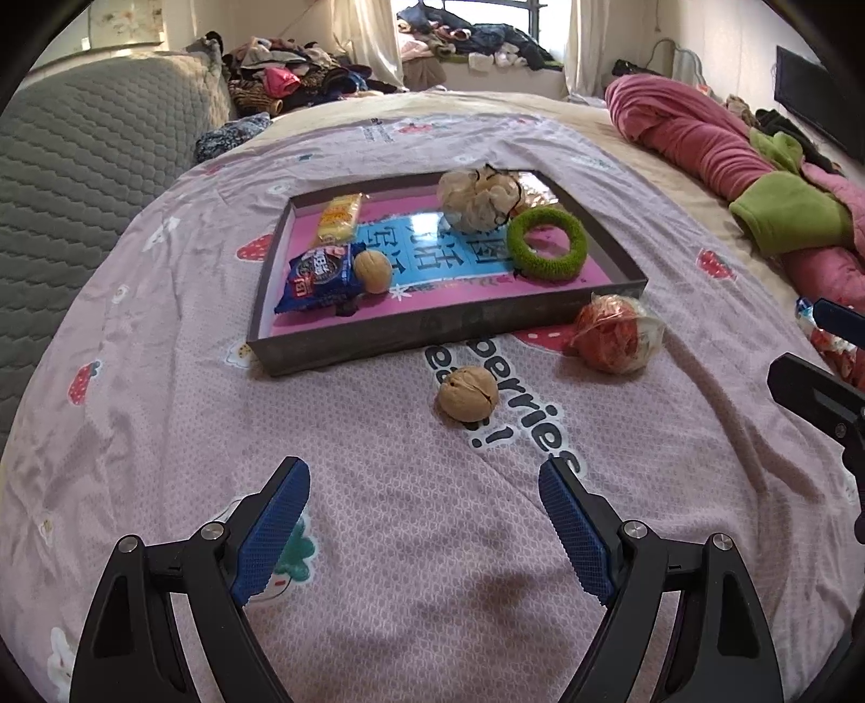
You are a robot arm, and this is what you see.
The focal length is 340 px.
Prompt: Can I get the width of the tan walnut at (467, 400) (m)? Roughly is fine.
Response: 0.03 metres wide.

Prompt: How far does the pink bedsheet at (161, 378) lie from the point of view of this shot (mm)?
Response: Close to 209 millimetres.

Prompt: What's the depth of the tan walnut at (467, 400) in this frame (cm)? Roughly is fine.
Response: Maybe 18 centimetres.

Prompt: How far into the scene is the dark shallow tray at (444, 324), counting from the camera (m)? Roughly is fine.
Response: Depth: 0.21 metres.

